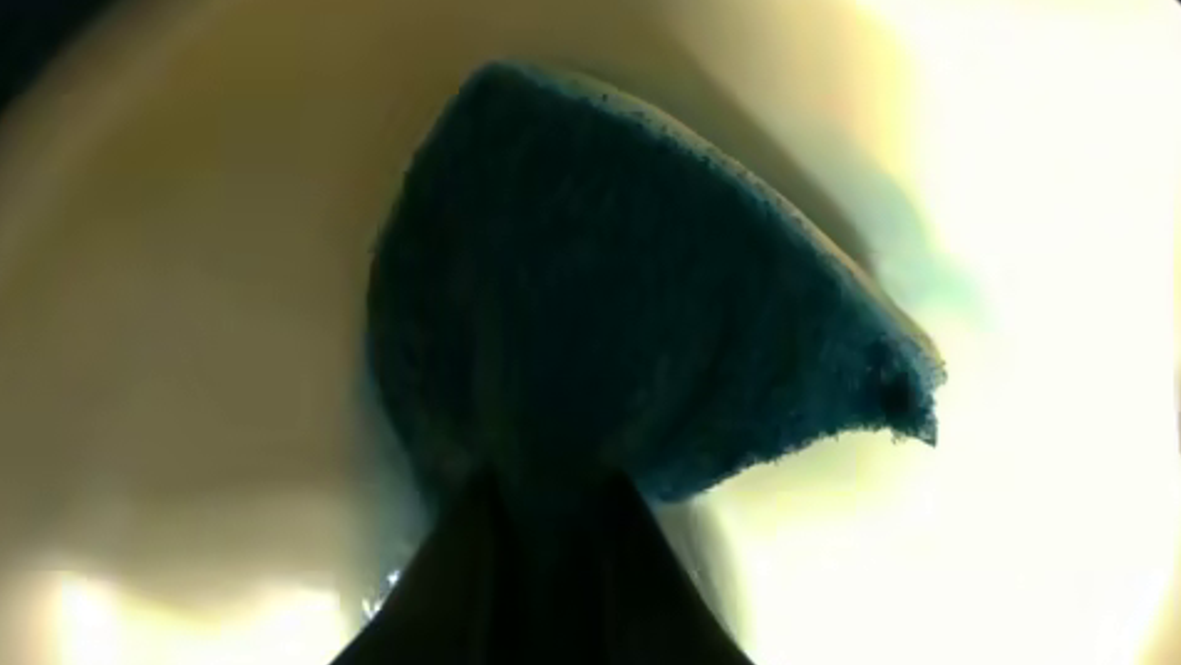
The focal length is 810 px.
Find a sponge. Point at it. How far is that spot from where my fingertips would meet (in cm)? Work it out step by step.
Where the fingertips would meet: at (536, 510), depth ≈ 9.5 cm
Sponge: at (628, 326), depth ≈ 8.5 cm
Forward = object depth - fingertip depth = 8.5 - 9.5 = -1.0 cm
Right of the fingertips ≈ 1.0 cm
Down from the fingertips ≈ -2.3 cm
Straight-line distance = √(forward² + right² + down²) = √((-1.0)² + 1.0² + (-2.3)²) = 2.7 cm
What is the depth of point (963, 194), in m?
0.112
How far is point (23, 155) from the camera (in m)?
0.094
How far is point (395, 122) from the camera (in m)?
0.094
